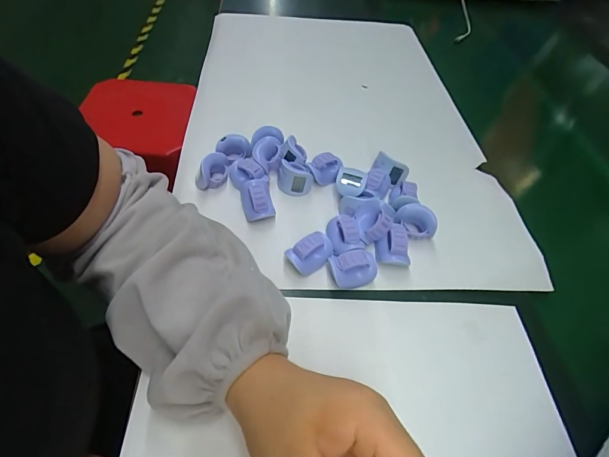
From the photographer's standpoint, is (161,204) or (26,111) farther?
(161,204)

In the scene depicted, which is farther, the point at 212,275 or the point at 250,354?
the point at 212,275

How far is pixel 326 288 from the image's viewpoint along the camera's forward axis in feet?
1.06

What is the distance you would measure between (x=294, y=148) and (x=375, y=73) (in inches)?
19.62

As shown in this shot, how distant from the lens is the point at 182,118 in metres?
0.88

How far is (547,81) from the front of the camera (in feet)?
5.30

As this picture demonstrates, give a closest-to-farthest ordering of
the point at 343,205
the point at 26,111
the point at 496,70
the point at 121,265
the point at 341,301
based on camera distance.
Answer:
the point at 26,111
the point at 121,265
the point at 341,301
the point at 343,205
the point at 496,70

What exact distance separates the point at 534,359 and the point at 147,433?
291 mm

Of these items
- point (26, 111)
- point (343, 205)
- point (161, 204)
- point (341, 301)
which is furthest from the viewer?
point (343, 205)

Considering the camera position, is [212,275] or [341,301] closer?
[212,275]

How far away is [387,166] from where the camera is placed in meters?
0.40

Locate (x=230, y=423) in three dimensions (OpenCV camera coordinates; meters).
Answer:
(-0.052, 0.135, 0.250)

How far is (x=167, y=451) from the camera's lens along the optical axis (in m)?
0.24

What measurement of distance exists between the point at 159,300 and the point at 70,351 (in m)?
0.10

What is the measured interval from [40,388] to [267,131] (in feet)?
1.01

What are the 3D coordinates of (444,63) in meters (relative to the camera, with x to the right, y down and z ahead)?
(0.421, -0.499, 1.088)

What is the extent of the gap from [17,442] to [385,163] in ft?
1.30

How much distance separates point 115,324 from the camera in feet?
0.81

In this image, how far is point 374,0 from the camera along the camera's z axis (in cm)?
80.9

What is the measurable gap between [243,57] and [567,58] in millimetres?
1412

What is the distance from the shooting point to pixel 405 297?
1.070ft

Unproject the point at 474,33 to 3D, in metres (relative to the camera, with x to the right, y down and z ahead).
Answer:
(0.450, -0.520, 0.963)

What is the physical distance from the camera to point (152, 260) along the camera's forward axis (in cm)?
24.2
